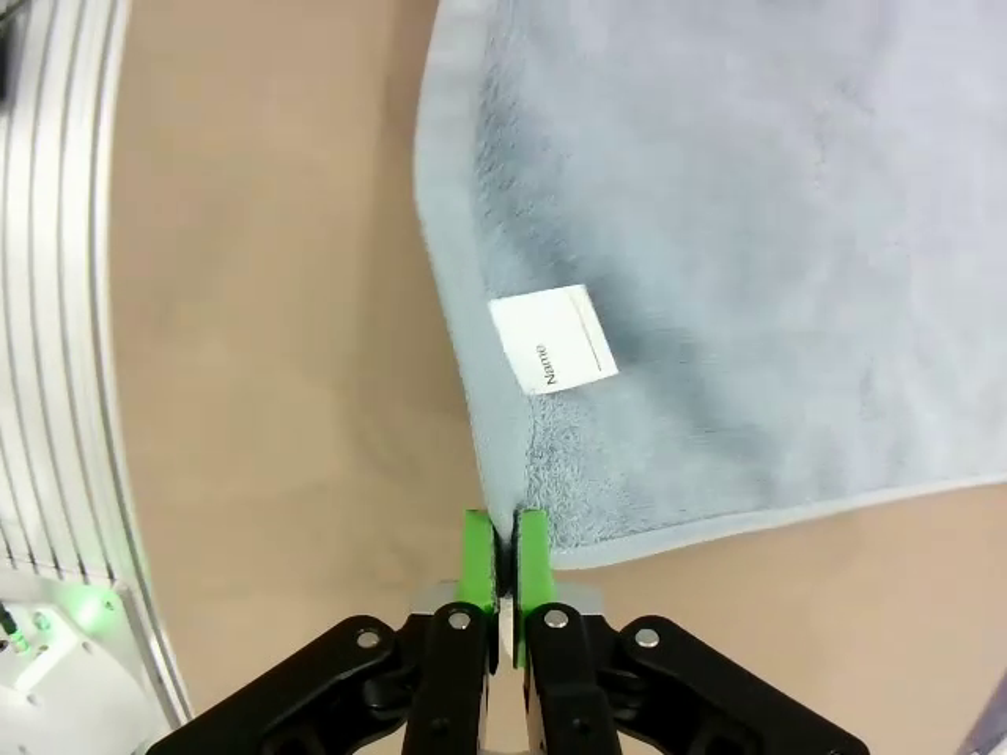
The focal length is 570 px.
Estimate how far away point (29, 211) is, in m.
0.28
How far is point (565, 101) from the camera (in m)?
0.17
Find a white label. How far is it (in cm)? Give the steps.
Position in the image: (554, 340)
Edges: (536, 292), (570, 387)
Apparent size = √((570 - 536)² + (387 - 292)²) = 101 px
Real size ≈ 3.2 cm
Distance from the camera = focal length · real size / apparent size = 570 · 3.2 / 101 = 18.1 cm
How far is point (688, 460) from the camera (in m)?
0.20
